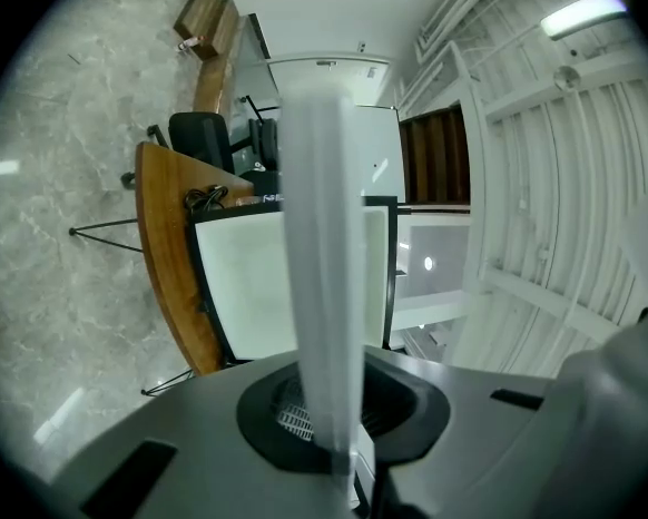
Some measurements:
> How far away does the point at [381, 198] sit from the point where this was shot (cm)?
30.7 cm.
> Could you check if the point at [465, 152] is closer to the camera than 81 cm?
No.
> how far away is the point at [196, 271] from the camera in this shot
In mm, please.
348 mm.
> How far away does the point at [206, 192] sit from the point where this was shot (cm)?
40.4 cm.
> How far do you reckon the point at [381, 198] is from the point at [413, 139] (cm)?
225.1 cm.
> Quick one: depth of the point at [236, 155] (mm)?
1399 mm.
